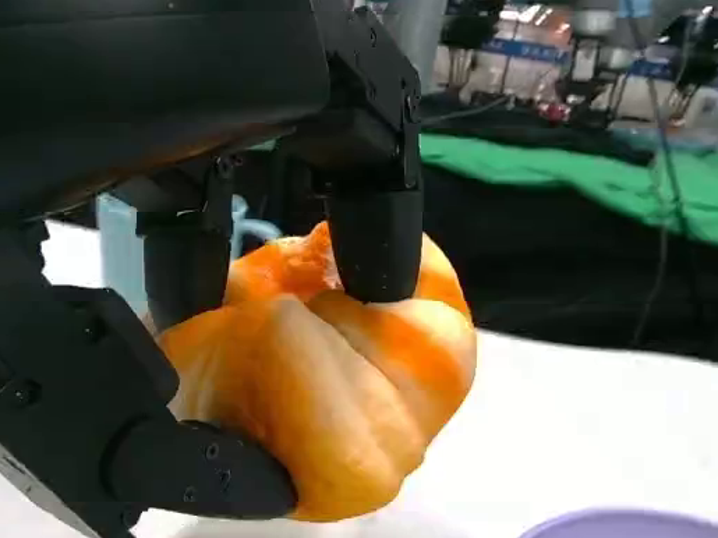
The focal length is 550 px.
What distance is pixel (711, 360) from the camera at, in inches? 24.1 inches
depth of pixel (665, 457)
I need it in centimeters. 31.8 centimeters
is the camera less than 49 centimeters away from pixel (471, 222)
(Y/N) N
